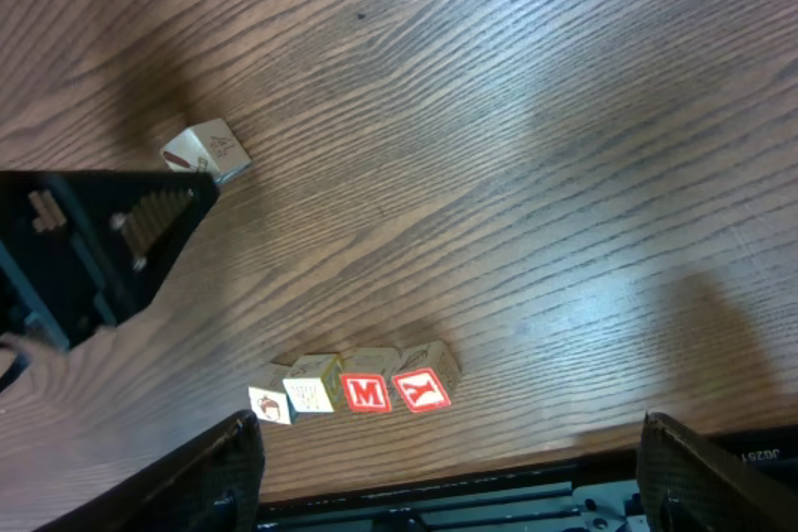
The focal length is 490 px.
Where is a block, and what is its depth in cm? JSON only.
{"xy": [310, 381], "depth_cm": 32.4}
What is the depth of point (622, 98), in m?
0.231
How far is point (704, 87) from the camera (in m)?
0.220
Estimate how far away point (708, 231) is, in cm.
24.8
